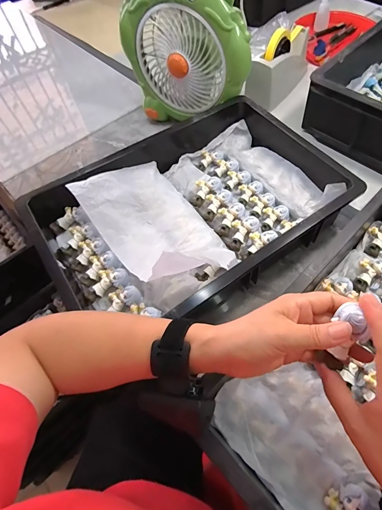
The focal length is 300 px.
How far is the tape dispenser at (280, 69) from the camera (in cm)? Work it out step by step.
Opposite edges: (307, 29), (252, 100)
Actual size ≈ 21.2 cm
Size in the image = √((307 - 252)² + (100 - 29)²) = 90 px
Depth = focal length × actual size / size in the image = 300 × 21.2 / 90 = 70.7 cm
